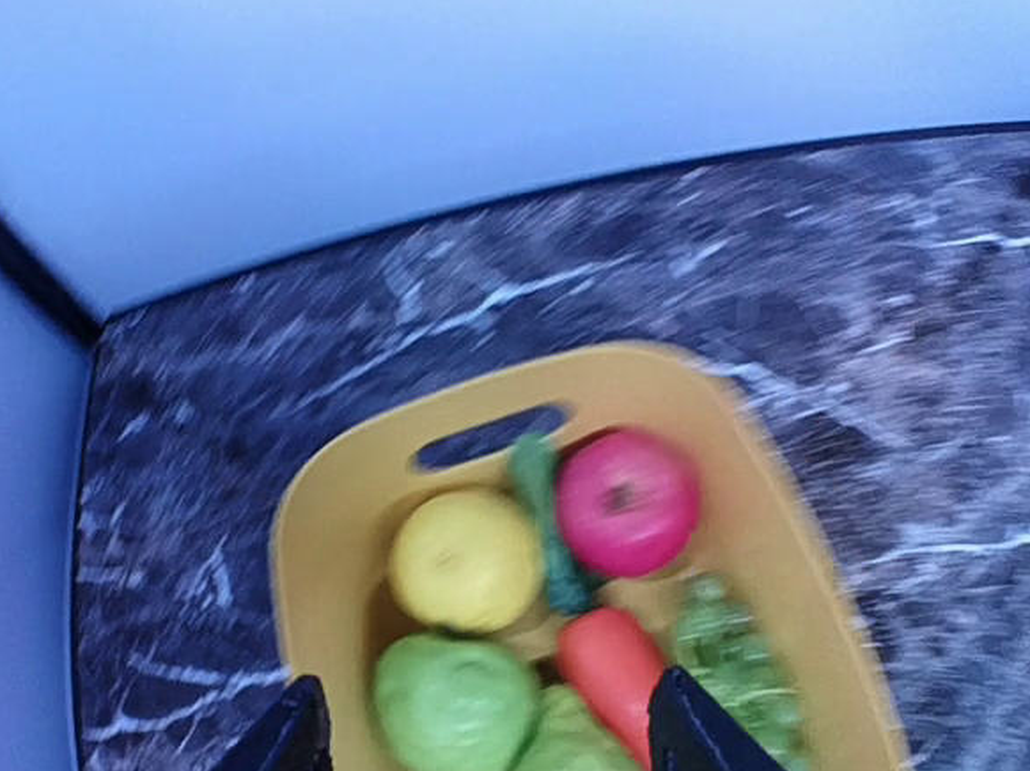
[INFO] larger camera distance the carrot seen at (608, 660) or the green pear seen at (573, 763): carrot
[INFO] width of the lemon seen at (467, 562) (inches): 2.9
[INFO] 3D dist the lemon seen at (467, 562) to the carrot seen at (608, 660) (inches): 3.3
